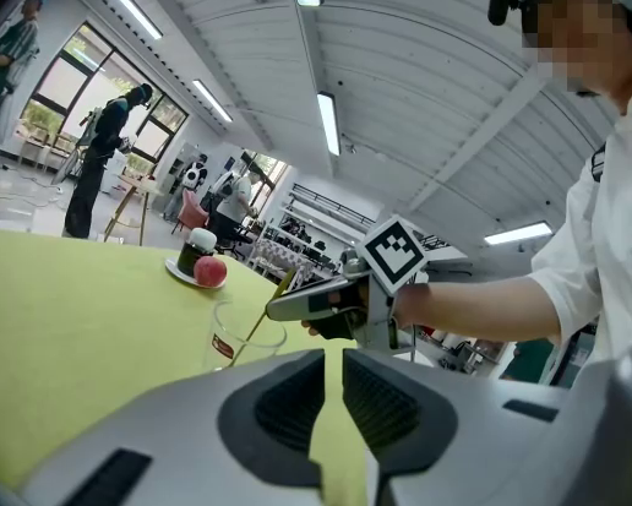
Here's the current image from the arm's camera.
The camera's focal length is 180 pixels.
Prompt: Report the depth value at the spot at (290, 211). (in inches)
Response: Estimated at 168.9 in.

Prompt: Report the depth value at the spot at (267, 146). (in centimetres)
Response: I'd estimate 423.3 cm.

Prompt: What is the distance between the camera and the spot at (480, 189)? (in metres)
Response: Close to 1.983 m.

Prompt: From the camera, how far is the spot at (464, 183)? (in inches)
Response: 82.8 in.

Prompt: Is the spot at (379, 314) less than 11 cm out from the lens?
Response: No

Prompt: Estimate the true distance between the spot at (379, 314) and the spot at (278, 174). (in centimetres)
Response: I'd say 502.6 cm.

